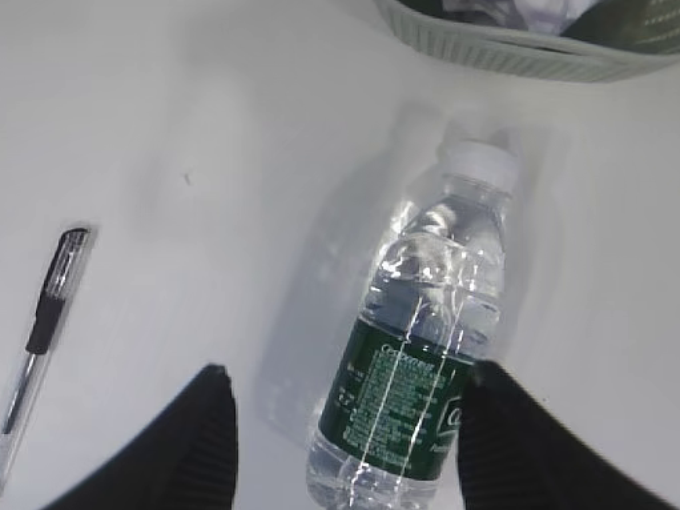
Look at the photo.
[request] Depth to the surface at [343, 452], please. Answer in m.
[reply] 0.282 metres.
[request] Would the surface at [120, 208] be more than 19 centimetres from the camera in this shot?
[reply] Yes.
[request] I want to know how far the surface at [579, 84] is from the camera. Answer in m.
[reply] 0.324 metres.
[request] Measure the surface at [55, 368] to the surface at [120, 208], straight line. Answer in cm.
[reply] 9.0 centimetres.
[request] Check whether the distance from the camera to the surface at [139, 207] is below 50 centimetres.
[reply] Yes.
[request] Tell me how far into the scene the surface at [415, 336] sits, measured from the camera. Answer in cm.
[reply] 27.7 centimetres.
